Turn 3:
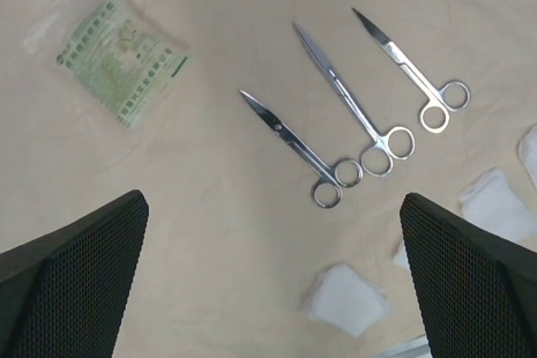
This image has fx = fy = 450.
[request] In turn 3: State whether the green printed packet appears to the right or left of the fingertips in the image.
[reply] Left.
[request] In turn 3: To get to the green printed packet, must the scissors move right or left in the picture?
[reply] Left.
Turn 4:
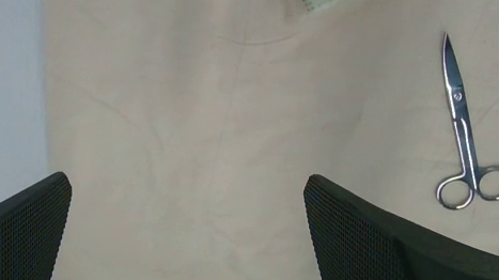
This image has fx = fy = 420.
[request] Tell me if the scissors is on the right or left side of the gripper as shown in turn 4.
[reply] Right.
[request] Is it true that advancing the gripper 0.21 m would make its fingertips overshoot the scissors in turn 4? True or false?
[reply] True.
